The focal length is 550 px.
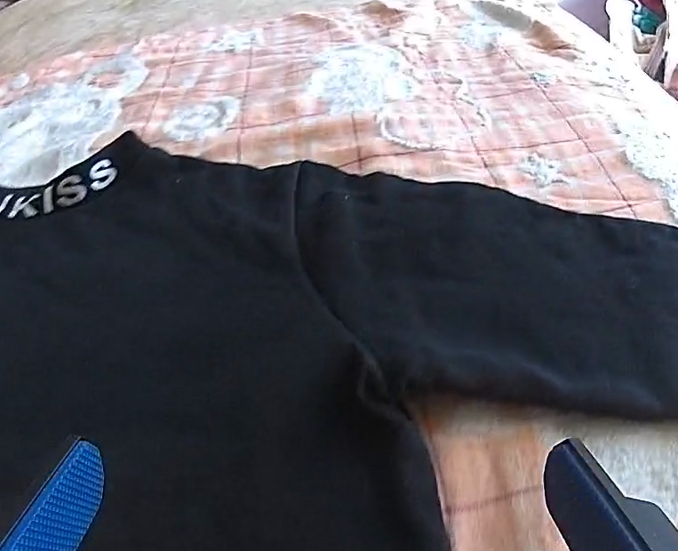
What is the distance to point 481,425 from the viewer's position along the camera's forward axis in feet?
0.645

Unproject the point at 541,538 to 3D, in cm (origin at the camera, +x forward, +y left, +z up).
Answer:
(16.3, -7.0, -9.0)

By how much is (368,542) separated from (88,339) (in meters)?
0.156

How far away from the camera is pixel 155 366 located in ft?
0.720

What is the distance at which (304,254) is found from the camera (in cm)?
25.5

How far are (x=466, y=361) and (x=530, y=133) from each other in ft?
0.661

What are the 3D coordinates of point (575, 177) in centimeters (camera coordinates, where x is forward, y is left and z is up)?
(30.7, -14.4, 6.0)

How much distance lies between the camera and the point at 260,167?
330 millimetres

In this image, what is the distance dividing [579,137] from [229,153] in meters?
0.236

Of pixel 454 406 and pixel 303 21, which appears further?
pixel 303 21

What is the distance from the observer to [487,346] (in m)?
0.218

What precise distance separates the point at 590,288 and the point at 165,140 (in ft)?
0.961

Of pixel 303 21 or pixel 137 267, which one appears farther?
pixel 303 21

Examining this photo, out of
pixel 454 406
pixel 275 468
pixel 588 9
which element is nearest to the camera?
pixel 275 468

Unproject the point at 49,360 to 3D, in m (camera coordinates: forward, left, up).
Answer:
(0.225, 0.134, -0.039)

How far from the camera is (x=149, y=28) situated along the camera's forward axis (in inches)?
22.55

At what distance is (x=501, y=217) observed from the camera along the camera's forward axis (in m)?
0.276

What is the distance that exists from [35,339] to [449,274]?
7.92 inches

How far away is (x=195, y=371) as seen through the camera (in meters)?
0.215

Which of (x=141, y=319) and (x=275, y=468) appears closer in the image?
(x=275, y=468)

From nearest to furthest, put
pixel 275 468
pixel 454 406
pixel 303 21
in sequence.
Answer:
pixel 275 468 → pixel 454 406 → pixel 303 21

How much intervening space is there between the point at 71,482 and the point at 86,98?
0.442 metres

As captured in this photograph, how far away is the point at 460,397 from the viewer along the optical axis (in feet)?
0.676
